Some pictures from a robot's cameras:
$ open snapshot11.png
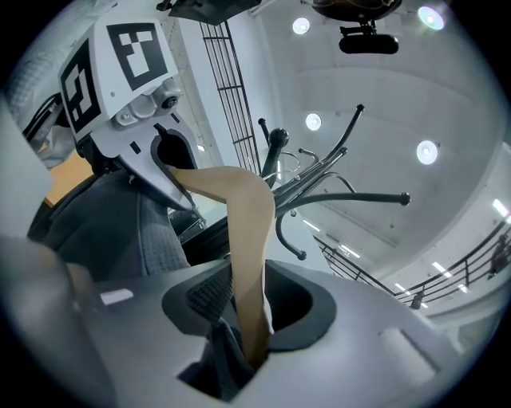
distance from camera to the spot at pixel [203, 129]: 335 cm
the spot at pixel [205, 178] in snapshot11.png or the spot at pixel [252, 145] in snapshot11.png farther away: the spot at pixel [252, 145] in snapshot11.png
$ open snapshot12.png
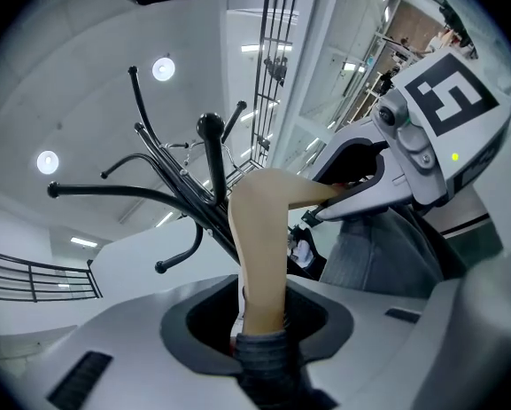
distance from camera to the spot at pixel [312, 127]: 274 cm
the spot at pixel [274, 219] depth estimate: 10 cm
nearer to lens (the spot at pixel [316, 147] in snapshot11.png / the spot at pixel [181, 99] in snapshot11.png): the spot at pixel [181, 99] in snapshot11.png
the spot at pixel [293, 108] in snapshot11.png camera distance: 362 cm
